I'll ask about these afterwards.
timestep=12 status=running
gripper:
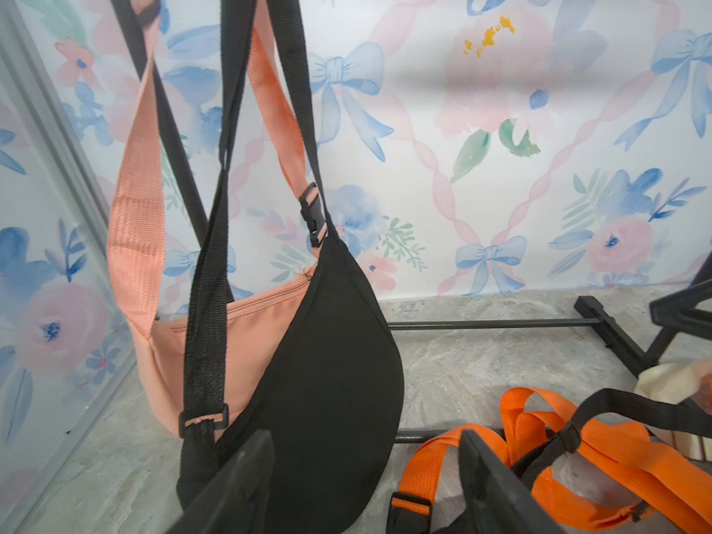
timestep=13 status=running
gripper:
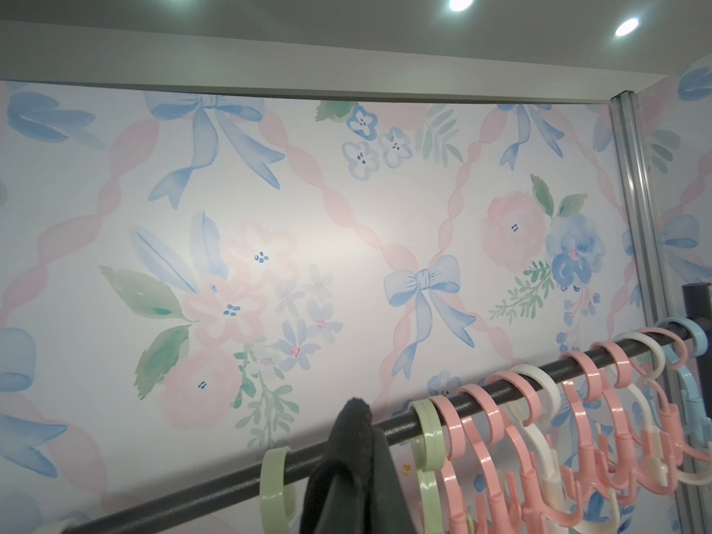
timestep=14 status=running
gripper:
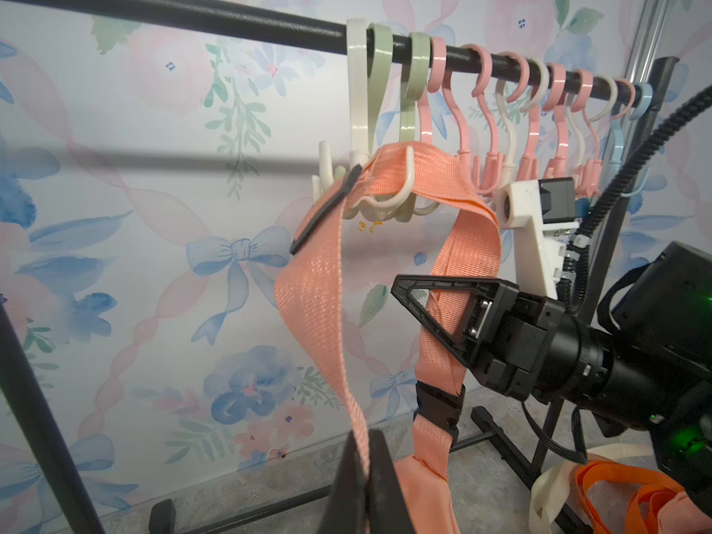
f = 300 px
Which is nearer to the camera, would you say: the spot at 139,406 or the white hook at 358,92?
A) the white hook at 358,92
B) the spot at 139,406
A
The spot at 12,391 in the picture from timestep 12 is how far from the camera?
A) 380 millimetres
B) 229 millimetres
A
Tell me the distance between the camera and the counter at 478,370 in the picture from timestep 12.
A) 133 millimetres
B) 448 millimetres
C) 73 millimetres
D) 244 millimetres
B
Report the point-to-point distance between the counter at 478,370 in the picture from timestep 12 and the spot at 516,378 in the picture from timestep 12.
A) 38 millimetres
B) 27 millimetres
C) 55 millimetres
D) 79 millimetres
C
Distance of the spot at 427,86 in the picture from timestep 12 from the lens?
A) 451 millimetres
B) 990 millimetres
A
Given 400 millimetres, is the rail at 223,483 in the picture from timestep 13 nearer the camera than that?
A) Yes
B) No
A
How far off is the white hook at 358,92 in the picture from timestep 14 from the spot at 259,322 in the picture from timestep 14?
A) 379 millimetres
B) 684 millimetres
A
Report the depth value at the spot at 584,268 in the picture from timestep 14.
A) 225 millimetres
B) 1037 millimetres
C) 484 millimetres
A
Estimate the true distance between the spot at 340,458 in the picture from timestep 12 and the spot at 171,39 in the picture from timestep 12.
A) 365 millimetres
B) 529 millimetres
B
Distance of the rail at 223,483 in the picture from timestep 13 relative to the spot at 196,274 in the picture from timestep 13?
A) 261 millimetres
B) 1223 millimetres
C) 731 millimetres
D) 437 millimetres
A
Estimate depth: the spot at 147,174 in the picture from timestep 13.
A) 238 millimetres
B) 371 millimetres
B
